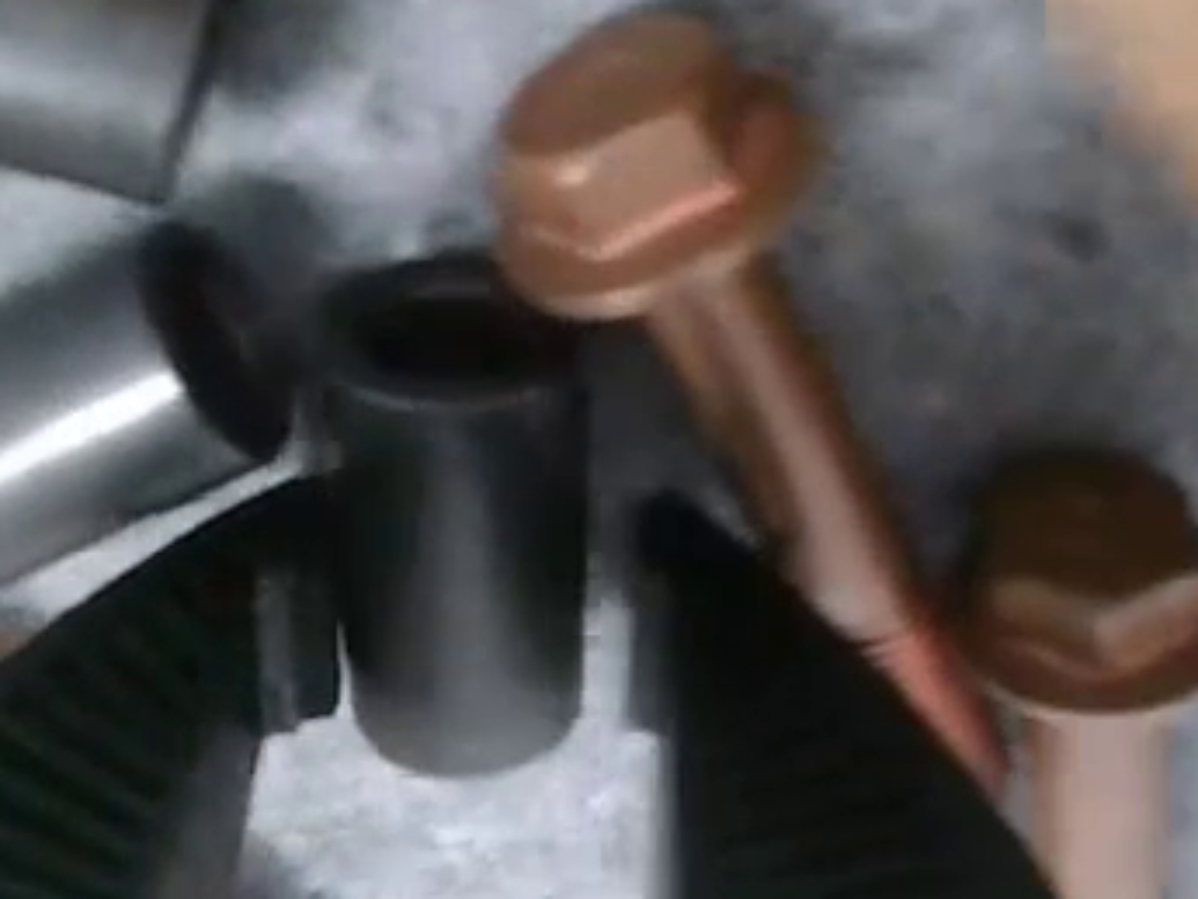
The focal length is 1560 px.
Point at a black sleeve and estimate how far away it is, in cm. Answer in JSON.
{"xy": [460, 432], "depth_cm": 9.5}
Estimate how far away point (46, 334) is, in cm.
9.9
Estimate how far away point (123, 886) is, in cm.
8.8
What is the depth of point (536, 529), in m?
0.10
